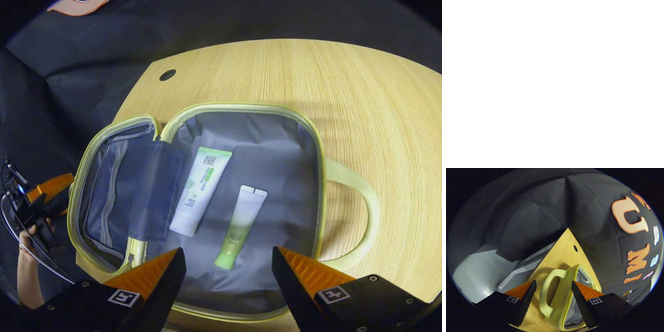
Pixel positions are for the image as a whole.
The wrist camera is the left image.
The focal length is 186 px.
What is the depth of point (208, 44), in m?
0.43
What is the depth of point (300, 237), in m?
0.20
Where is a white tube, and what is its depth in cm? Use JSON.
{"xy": [199, 191], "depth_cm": 25.7}
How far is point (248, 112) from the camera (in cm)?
22.7
